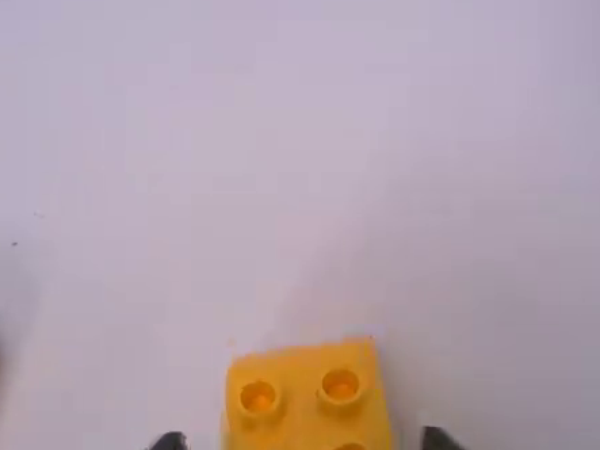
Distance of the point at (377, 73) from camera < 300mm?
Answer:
yes
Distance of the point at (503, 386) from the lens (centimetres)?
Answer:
12.5cm
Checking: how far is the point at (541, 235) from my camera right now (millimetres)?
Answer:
137mm
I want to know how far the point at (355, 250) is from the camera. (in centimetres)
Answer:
14.5cm
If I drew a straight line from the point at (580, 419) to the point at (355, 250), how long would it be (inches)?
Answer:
2.7in
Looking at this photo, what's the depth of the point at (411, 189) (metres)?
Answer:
0.149m
